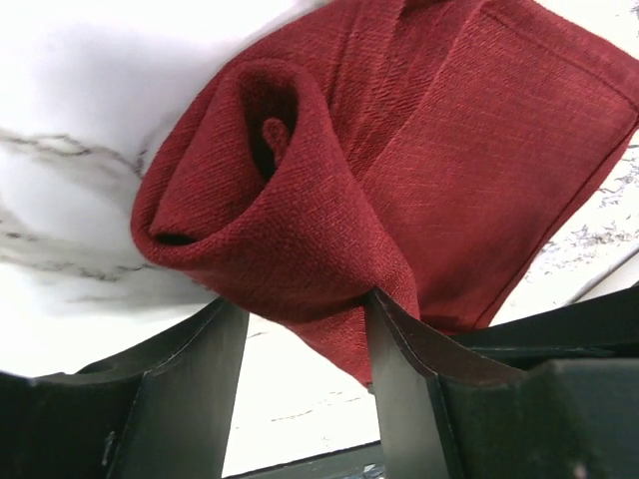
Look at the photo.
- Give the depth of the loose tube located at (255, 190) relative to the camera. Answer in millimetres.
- 101 mm, roughly.
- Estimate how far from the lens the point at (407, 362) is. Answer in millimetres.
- I'd say 77 mm.
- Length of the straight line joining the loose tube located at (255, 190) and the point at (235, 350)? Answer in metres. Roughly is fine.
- My estimate is 0.05 m.
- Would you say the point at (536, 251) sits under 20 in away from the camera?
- Yep.
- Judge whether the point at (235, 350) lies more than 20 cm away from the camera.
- Nope.
